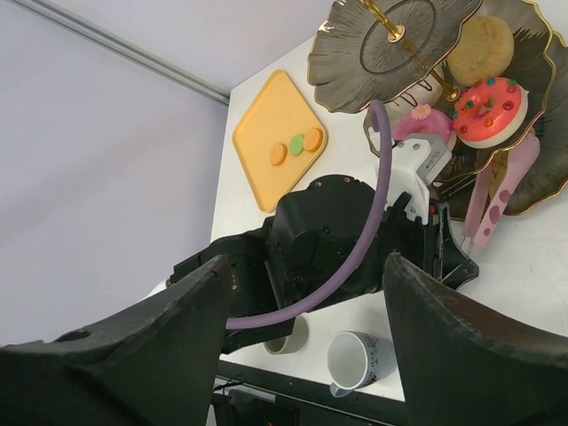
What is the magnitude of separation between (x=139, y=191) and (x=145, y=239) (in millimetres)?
113

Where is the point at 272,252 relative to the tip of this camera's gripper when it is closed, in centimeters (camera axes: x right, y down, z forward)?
(-1.8, 1.2, 15.9)

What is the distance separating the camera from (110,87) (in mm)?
915

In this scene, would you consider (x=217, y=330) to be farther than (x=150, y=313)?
Yes

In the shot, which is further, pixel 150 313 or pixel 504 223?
pixel 504 223

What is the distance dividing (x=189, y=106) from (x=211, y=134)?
0.299ft

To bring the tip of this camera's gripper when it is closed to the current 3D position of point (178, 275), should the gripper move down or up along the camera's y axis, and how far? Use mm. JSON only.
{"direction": "down", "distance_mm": 30}

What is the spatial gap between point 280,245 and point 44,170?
724 millimetres

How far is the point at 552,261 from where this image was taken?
395 millimetres

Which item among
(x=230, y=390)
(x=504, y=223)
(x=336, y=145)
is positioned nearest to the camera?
(x=504, y=223)

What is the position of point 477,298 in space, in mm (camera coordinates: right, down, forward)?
(235, 104, 447)

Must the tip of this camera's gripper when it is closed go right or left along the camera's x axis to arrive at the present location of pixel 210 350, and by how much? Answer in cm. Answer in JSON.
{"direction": "left", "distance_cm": 3.2}

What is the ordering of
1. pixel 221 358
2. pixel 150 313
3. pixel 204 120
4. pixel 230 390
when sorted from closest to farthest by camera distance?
pixel 150 313, pixel 230 390, pixel 221 358, pixel 204 120

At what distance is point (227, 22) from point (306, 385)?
74.5 cm

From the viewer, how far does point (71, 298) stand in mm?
800

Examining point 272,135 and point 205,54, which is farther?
point 205,54

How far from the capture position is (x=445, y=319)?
0.081m

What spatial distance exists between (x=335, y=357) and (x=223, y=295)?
0.392 metres

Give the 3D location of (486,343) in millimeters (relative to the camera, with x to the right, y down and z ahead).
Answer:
(35, 23, 64)

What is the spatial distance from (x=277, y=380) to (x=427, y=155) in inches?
20.63

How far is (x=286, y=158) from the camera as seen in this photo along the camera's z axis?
80.6 cm

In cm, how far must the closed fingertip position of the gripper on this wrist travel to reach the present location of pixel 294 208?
11.0

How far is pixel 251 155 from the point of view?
91.5cm

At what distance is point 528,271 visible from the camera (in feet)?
1.347

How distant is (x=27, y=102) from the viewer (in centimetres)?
80.7

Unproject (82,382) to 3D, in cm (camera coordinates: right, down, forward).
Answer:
(-2.8, 2.4, 5.5)

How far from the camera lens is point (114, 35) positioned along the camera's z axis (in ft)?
2.980
